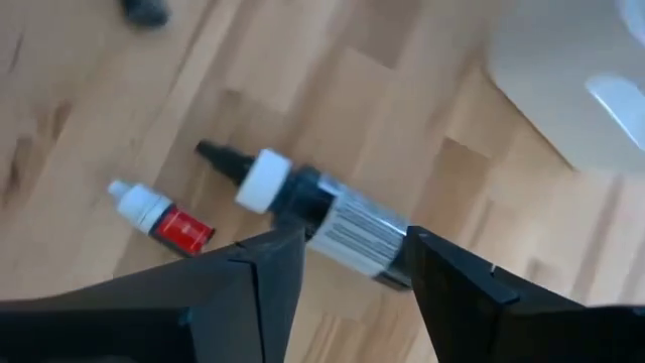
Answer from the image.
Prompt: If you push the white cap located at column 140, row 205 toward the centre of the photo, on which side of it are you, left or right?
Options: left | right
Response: left

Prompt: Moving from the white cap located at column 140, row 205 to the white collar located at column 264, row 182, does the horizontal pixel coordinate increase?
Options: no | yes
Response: yes

